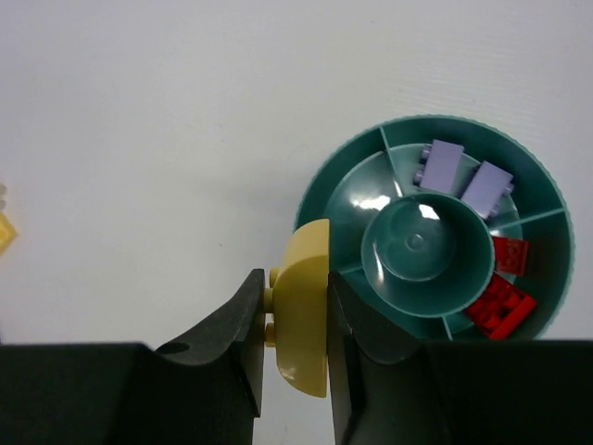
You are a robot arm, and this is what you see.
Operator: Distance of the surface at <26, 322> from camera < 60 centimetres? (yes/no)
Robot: yes
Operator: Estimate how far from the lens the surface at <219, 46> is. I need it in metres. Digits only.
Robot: 0.328
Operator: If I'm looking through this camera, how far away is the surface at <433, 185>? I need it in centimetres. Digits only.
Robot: 23.1
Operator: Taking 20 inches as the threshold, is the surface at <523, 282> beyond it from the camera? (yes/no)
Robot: no
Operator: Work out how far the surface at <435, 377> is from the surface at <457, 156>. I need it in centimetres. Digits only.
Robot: 21.3
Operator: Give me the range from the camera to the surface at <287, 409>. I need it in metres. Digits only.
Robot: 0.320
